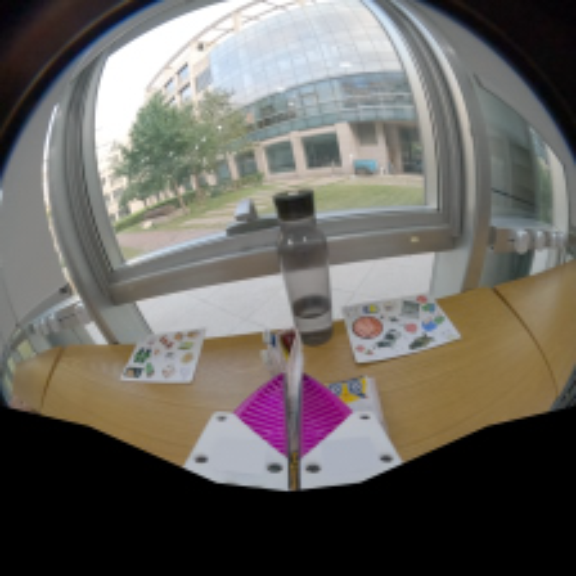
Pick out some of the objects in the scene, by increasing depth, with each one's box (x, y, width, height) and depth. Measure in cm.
- clear water bottle: [275, 190, 57, 155]; 29.3 cm
- green tree: [113, 90, 139, 118]; 34.9 cm
- white sticker sheet: [342, 296, 118, 67]; 37.9 cm
- white sticker sheet: [121, 329, 85, 54]; 41.3 cm

